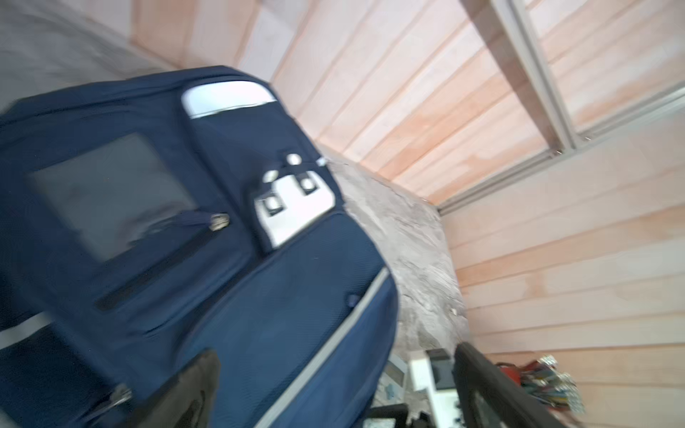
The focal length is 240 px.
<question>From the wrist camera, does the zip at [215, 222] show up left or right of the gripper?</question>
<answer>Left</answer>
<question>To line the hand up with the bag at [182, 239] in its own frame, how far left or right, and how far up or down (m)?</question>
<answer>Left 0.133 metres; down 0.022 metres</answer>
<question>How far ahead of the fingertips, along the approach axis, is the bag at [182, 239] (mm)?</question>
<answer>123 millimetres</answer>
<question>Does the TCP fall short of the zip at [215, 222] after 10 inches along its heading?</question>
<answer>No</answer>
